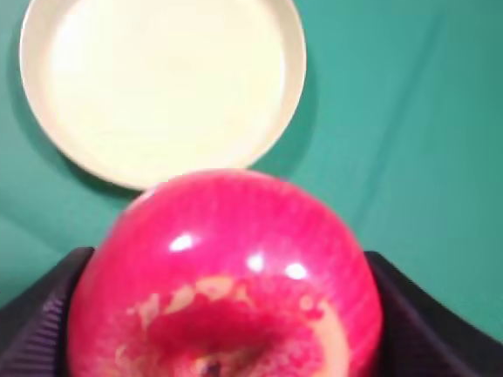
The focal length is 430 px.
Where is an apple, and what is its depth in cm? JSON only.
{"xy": [227, 274], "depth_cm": 7.5}
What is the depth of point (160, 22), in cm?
27.9
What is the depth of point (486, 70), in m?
0.300
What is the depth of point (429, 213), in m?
0.276
